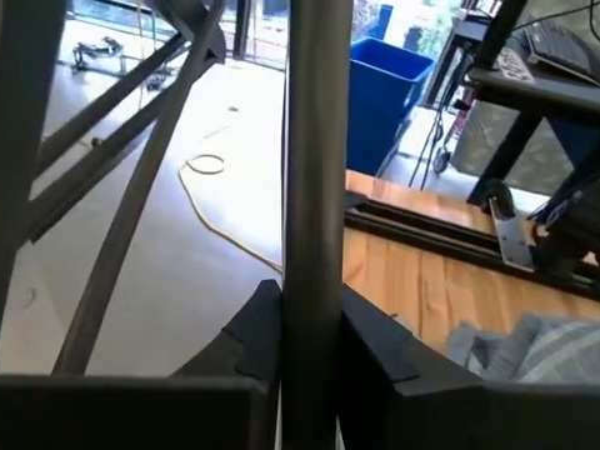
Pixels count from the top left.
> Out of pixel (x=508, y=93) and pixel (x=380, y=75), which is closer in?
Pixel (x=508, y=93).
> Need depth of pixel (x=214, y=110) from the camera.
Around 2.62 m.
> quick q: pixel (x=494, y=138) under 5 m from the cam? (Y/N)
Y.
